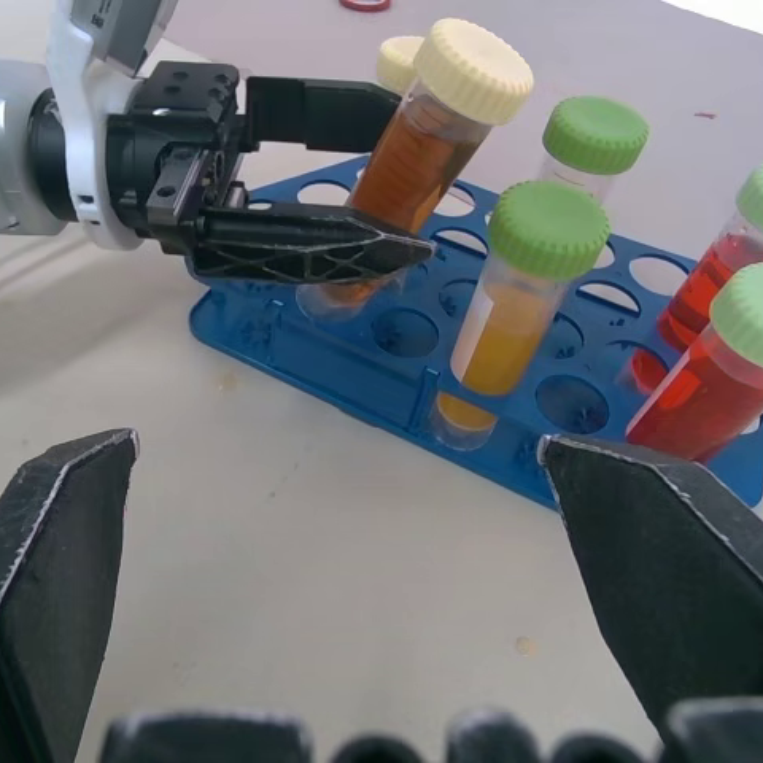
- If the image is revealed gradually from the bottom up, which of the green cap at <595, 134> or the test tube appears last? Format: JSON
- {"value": "the green cap"}
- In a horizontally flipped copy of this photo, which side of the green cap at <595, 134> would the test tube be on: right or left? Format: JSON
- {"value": "left"}
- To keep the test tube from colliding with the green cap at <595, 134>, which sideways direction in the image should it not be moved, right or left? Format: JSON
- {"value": "left"}
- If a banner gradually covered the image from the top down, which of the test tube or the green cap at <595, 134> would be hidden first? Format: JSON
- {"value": "the green cap"}
